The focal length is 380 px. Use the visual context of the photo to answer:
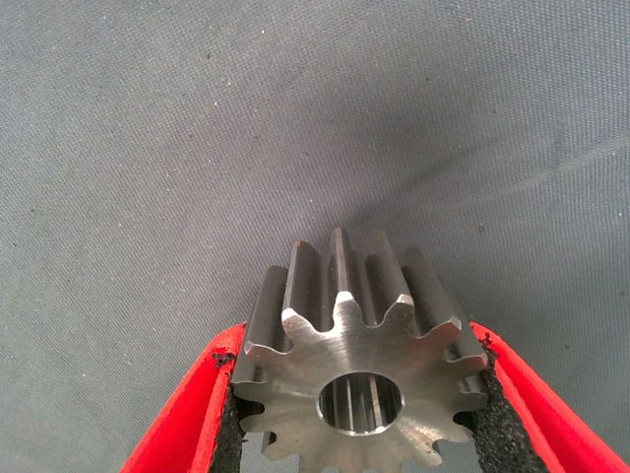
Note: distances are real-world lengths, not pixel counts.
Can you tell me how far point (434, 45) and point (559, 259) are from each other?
3.26 inches

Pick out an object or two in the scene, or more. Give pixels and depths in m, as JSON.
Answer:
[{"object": "smaller gear", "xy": [359, 366], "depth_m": 0.068}]

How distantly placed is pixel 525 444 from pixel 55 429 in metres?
0.193

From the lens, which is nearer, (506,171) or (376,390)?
(376,390)

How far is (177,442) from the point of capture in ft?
0.201

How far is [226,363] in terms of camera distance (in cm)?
7.4

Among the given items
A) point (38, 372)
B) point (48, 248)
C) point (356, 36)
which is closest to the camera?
point (356, 36)

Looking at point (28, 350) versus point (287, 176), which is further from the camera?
point (28, 350)

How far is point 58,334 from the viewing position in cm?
14.7

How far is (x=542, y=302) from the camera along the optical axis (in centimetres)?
13.6

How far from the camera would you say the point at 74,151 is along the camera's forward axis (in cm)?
11.7

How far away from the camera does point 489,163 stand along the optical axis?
115 millimetres

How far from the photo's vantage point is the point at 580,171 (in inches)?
4.54

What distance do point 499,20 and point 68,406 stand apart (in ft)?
0.708

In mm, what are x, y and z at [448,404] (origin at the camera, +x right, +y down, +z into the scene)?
(24, 33, 72)

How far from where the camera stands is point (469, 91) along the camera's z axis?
4.25 inches

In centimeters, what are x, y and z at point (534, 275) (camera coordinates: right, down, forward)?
(7.5, 1.5, 13.1)

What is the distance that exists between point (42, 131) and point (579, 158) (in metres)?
0.163
